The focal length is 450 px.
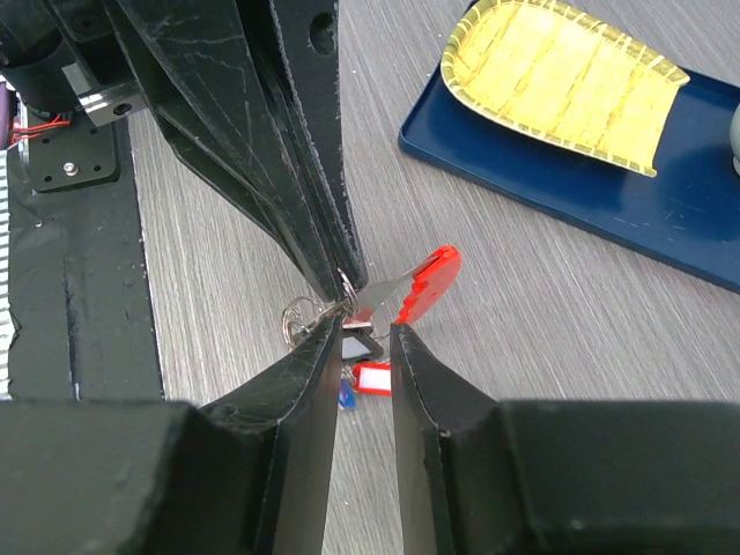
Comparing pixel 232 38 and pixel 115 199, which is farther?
pixel 115 199

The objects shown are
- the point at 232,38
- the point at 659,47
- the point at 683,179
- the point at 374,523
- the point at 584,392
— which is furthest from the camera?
the point at 659,47

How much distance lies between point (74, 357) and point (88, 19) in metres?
0.299

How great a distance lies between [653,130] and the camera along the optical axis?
39.4 cm

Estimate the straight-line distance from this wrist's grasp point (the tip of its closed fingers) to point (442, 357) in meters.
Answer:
0.204

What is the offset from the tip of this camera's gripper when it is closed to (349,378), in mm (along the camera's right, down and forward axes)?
(-13, 56, 180)

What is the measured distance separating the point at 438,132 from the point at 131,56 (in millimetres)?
335

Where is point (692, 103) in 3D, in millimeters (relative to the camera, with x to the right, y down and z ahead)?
(313, -170, 438)

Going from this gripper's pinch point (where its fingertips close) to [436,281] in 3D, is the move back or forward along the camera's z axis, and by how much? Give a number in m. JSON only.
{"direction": "forward", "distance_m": 0.055}

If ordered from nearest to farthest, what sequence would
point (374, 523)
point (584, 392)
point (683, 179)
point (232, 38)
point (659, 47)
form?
point (232, 38) < point (374, 523) < point (584, 392) < point (683, 179) < point (659, 47)

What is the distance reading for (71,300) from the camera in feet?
1.130

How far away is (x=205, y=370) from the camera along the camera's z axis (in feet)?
1.087

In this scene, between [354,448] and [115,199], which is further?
[115,199]

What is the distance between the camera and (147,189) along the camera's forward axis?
0.384 metres

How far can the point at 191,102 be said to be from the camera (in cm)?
10.0

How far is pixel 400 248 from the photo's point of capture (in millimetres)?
372

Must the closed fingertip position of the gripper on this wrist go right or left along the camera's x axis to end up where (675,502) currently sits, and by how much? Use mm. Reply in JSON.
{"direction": "right", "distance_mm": 23}

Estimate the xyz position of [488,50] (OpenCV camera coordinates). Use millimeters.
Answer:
(113, -219, 434)

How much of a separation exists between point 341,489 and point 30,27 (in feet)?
1.276

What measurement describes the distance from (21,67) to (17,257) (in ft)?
0.472

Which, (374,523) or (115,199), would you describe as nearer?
(374,523)

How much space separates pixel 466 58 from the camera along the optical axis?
0.418 m

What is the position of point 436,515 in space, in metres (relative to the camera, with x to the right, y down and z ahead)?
(0.009, 0.033, 0.063)

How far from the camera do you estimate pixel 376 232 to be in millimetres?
376

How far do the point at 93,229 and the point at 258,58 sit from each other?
1.076 feet

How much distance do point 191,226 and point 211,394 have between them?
140 mm

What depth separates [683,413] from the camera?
0.034 m
